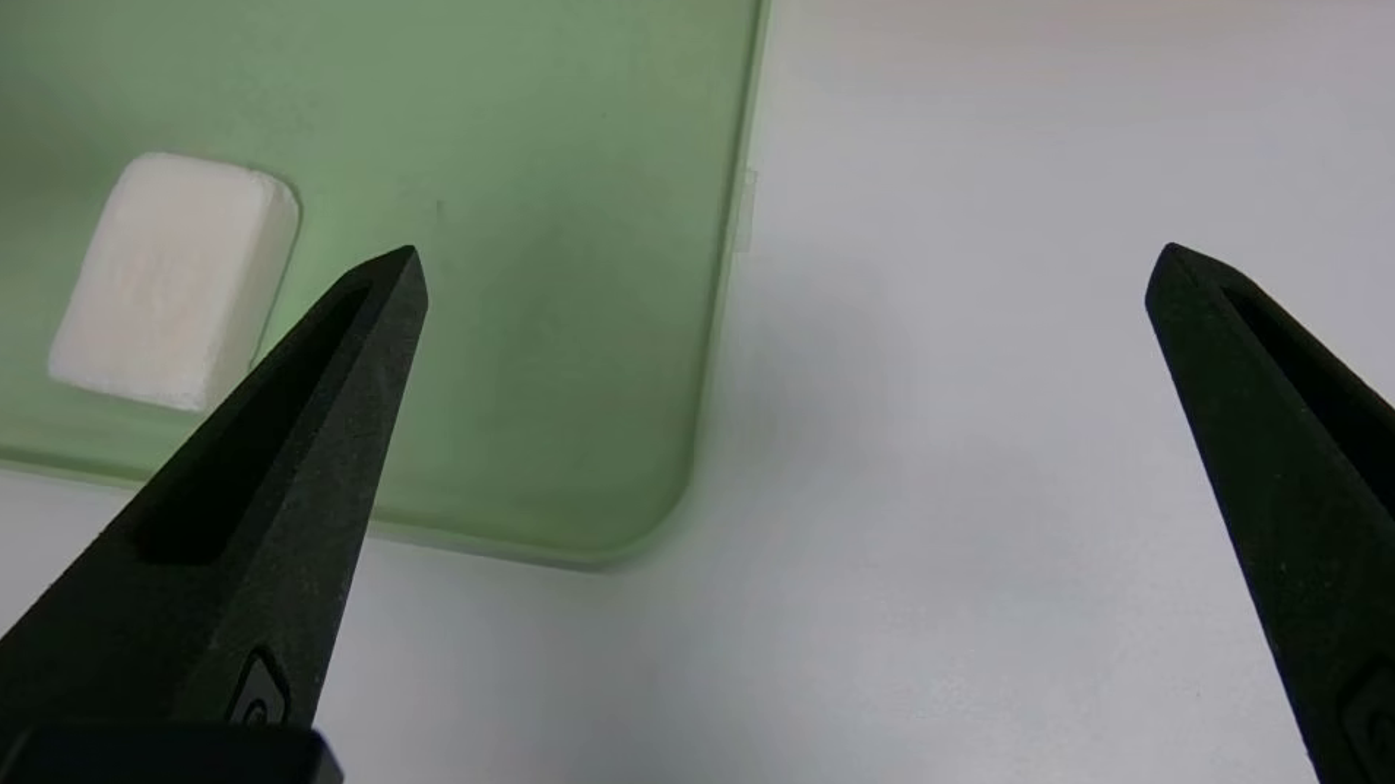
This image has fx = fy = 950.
130 mm of clearance, enough for the white soap-like block? Return JSON. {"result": true}
